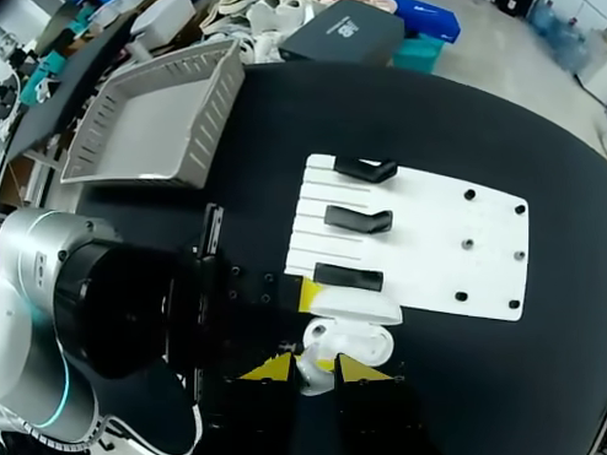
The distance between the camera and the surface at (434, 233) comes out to 265 mm.
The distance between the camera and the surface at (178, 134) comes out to 374 mm.
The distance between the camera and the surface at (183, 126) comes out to 376 mm.
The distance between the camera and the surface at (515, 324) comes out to 227 mm.
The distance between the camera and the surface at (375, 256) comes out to 272 mm.
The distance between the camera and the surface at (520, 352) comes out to 216 mm.
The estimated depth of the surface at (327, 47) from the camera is 524 mm.
